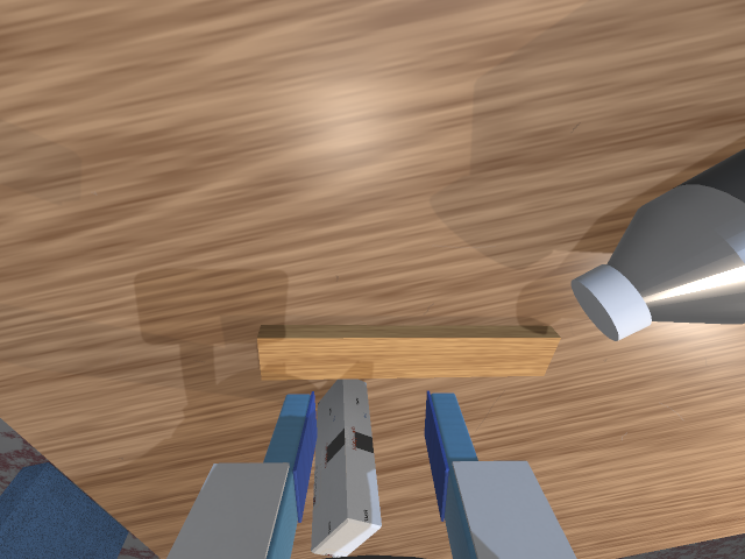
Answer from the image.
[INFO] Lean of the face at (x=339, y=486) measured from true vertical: 0°
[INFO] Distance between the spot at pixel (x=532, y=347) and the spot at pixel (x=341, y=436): 10.7 centimeters
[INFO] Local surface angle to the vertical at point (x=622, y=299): 47°
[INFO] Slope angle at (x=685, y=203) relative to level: 89°
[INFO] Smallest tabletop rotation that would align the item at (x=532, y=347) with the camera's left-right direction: 5°
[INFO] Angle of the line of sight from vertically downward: 31°
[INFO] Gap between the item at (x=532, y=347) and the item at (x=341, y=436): 0.5 centimeters
